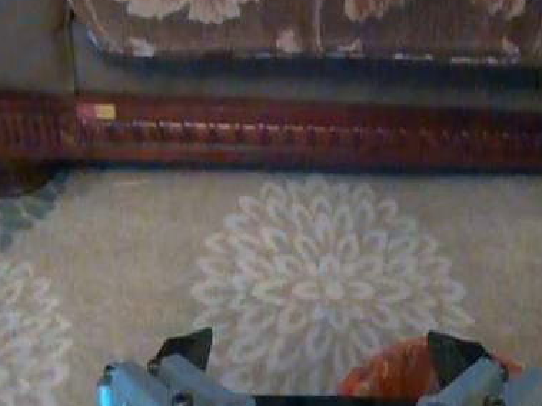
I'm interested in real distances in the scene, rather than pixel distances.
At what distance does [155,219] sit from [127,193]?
73 mm

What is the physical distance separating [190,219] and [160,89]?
18.0 centimetres

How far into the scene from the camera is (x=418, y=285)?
0.768 m

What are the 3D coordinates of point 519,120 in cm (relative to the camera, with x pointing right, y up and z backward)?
(44.8, 11.1, -80.7)

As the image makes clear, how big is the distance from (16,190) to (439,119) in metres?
0.734

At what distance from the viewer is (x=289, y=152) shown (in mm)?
793

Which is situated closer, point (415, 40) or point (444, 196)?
point (415, 40)

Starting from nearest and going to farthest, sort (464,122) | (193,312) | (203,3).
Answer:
(203,3), (193,312), (464,122)

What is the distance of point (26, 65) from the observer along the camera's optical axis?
68.6 centimetres

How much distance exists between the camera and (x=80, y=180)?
0.855 metres

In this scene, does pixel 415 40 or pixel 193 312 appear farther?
pixel 193 312

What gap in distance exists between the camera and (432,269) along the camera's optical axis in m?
0.791

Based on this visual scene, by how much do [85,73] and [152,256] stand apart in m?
0.234

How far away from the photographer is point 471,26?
61.6cm

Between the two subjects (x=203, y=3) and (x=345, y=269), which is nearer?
(x=203, y=3)

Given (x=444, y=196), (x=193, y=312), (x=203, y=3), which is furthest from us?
(x=444, y=196)

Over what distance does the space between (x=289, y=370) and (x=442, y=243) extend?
354 mm

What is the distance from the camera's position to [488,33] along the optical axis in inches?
24.48

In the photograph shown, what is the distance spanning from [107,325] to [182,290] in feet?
0.365

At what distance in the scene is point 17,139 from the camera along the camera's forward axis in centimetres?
73.9

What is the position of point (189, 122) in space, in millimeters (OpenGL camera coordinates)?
(-129, 98, -754)

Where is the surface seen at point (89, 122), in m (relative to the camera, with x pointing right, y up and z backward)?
(-0.279, 0.094, -0.734)

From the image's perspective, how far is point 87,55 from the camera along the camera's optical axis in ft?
2.278
